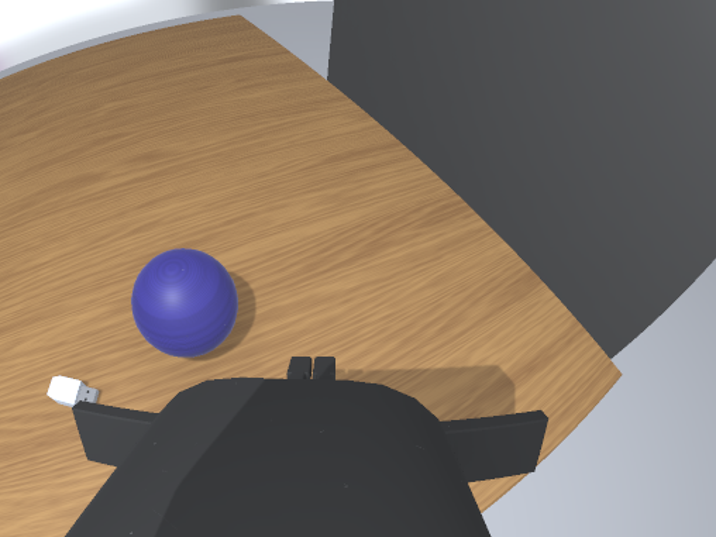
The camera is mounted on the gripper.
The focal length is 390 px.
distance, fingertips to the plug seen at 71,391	6.7 in
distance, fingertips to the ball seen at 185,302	3.3 in
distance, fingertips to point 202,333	3.1 in
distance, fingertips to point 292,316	4.4 in
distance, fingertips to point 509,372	6.5 in
